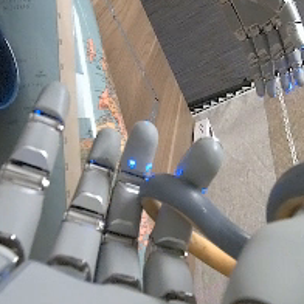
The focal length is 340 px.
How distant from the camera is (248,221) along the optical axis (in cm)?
78.5

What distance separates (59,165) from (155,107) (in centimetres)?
59.5

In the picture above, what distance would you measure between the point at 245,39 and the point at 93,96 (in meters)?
0.324

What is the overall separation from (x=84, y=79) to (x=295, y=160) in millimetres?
674

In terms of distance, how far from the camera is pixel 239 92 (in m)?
1.188

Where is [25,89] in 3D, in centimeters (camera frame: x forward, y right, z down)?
(29.7, -10.1, -4.5)

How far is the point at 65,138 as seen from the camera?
11.36 inches

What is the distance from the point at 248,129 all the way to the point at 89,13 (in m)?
0.726

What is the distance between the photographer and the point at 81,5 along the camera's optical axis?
366mm

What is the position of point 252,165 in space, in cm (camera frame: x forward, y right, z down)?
(91.1, 27.1, 3.5)

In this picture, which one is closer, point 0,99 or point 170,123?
point 0,99

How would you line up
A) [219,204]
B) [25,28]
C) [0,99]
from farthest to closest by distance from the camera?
[219,204] → [25,28] → [0,99]

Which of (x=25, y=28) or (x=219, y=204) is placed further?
(x=219, y=204)

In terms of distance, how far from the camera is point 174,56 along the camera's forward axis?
2177 millimetres

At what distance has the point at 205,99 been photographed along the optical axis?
1.261 metres

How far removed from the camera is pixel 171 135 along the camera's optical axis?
0.898 metres

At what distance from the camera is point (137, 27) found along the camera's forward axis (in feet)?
2.975
